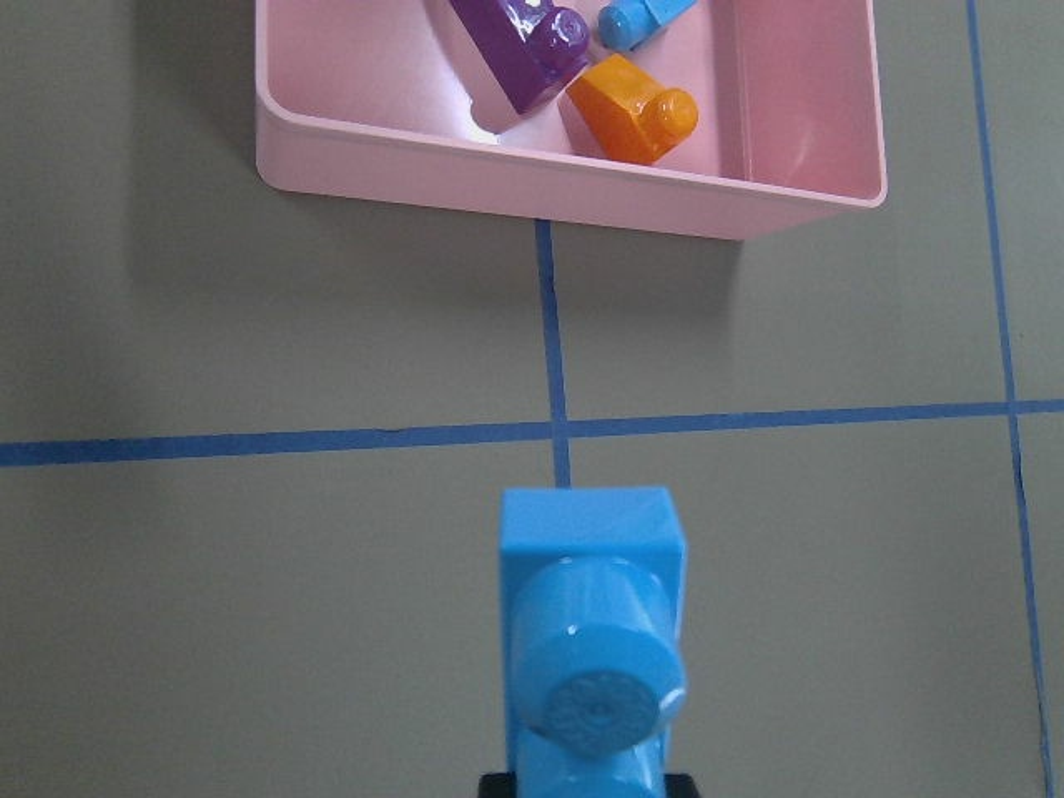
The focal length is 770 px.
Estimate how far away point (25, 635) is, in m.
0.32
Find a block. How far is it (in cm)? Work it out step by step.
Position in the image: (637, 117)
Endpoints: (605, 60), (666, 151)
Size in the image = sqrt((666 - 605)^2 + (151 - 60)^2) = 110 px
True size ≈ 6.5 cm
Depth = focal length * true size / size in the image = 770 * 6.5 / 110 = 45.5 cm
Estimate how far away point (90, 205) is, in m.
0.34
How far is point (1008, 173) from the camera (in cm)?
62.3
